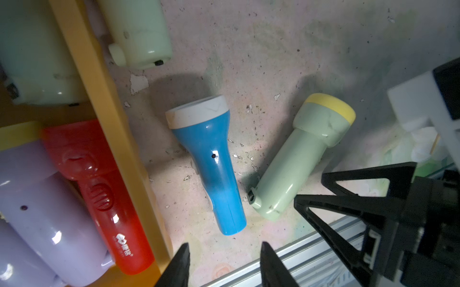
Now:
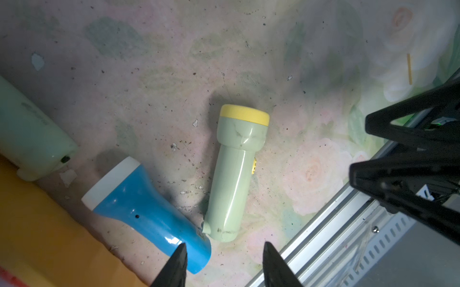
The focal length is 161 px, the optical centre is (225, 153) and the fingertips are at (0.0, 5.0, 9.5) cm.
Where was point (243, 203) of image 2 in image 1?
[296, 191]
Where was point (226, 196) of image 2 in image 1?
[288, 177]
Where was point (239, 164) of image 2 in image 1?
[309, 153]
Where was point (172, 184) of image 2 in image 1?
[230, 144]
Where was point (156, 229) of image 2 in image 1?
[221, 177]
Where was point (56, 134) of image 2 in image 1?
[163, 30]
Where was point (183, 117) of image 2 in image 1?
[270, 85]
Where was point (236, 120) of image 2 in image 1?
[333, 111]
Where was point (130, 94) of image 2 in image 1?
[237, 34]
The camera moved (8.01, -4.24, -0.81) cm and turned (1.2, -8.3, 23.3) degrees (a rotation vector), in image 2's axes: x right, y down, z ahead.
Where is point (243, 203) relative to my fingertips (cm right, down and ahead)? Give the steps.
Same point in image 1: (296, 191)
Lens distortion: small
With the camera's turn undone = (296, 191) rotated by (-1.2, 8.3, -23.3) degrees = (337, 159)
Parallax in x = 337 − 243 = 94 px
Pixels from centre = 337 − 225 = 112 px
Depth = (focal length × move right − pixels from centre × move ahead) ÷ parallax = (161 × 8.01 − 112 × (-0.81)) ÷ 94 = (1289.61 − (-90.72)) ÷ 94 = 1380.33 ÷ 94 = 14.7 cm
Right of the camera ≈ 1.7 cm
Down from the camera ≈ 4.3 cm
From the fingertips = (right, down, depth) − fingertips = (1.7, 4.3, 14.7) − (0.0, 5.0, 9.5) = (1.7, -0.7, 5.2) cm
Between the fingers? no
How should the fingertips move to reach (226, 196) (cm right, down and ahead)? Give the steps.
Same point in image 1: (288, 177)
Lens distortion: small
With the camera's turn undone = (288, 177) rotated by (-1.2, 8.3, -23.3) degrees = (322, 148)
Parallax in x = 322 − 226 = 96 px
Pixels from centre = 322 − 225 = 97 px
Depth = (focal length × move right − pixels from centre × move ahead) ÷ parallax = (161 × 8.01 − 97 × (-0.81)) ÷ 96 = (1289.61 − (-78.57)) ÷ 96 = 1368.18 ÷ 96 = 14.3 cm
Right of the camera ≈ 0.1 cm
Down from the camera ≈ 3.5 cm
From the fingertips = (right, down, depth) − fingertips = (0.1, 3.5, 14.3) − (0.0, 5.0, 9.5) = (0.1, -1.5, 4.8) cm
Between the fingers? no
